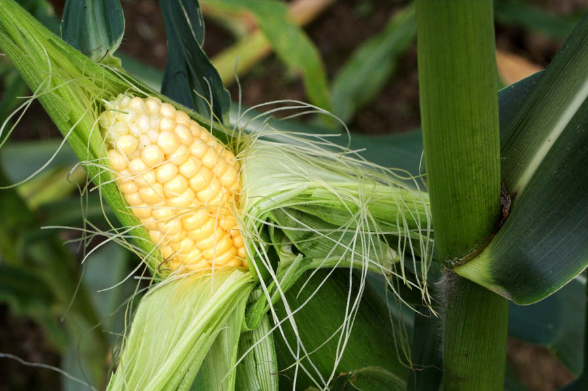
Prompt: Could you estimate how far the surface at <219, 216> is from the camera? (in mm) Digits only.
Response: 317

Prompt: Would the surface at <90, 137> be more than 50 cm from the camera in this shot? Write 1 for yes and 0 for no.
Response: 0

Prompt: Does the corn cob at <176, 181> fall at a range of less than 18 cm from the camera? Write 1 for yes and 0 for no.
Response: 0

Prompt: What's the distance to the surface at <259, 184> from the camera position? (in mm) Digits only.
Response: 317

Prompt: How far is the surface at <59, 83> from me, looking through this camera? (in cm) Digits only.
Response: 30.2

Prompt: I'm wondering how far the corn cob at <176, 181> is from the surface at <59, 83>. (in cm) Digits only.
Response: 6.1

